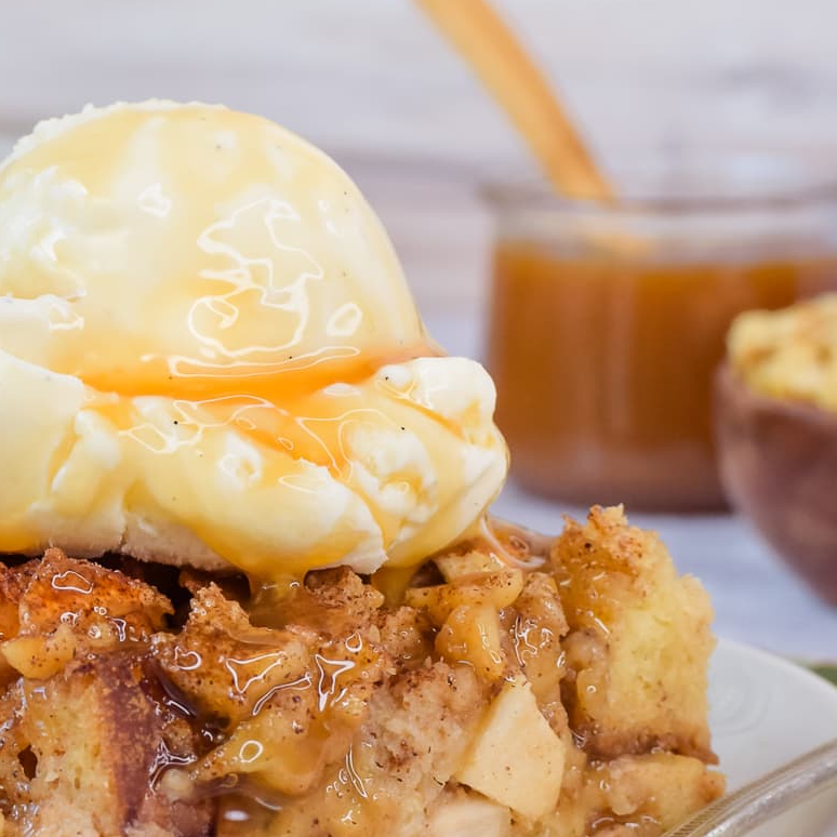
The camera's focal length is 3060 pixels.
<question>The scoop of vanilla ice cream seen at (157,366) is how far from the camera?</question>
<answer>Around 271 mm</answer>
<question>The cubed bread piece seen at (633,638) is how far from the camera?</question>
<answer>Around 279 mm</answer>
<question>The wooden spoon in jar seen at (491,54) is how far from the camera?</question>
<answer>Around 441 mm</answer>
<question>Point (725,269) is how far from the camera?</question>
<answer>Around 443 mm</answer>
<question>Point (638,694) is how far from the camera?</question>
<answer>Around 279 mm</answer>
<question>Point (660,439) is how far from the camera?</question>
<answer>Around 450 mm</answer>
